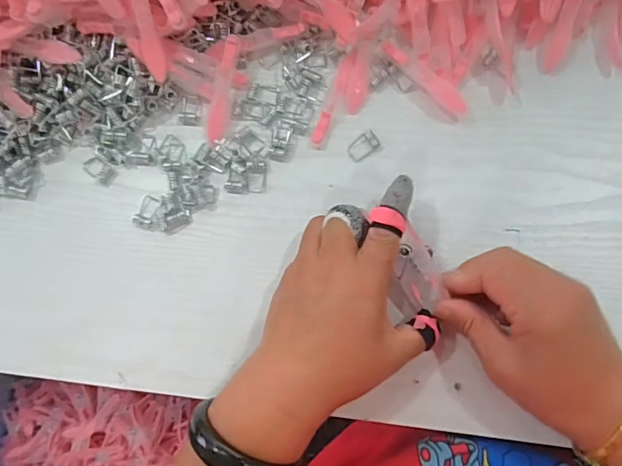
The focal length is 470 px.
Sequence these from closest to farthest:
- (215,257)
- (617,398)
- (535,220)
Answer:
(617,398)
(535,220)
(215,257)

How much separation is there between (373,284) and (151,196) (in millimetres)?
185

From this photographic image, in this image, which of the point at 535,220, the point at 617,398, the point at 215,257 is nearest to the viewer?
the point at 617,398

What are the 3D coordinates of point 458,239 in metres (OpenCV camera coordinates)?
(0.102, 0.004, 0.321)

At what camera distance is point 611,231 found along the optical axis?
30.1 centimetres

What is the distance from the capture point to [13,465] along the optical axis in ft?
2.668

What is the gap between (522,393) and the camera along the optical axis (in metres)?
0.253

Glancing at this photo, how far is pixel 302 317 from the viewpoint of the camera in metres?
0.273

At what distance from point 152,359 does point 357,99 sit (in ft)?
0.780

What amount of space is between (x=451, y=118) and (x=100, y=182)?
0.867 feet

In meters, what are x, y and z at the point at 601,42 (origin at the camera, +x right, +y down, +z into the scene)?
(0.207, -0.136, 0.322)

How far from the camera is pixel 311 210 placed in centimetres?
34.1

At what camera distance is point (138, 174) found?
0.363 m

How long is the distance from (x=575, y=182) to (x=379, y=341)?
179mm

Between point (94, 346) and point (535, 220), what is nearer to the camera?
point (535, 220)

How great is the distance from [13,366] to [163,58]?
0.247 meters

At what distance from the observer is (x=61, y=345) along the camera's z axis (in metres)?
0.352

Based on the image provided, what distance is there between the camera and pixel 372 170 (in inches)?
13.34

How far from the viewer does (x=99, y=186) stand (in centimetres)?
36.7

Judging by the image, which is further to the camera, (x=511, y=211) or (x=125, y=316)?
(x=125, y=316)

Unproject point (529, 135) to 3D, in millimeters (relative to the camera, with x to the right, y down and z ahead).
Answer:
(155, -70, 326)

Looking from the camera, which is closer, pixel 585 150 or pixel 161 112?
pixel 585 150
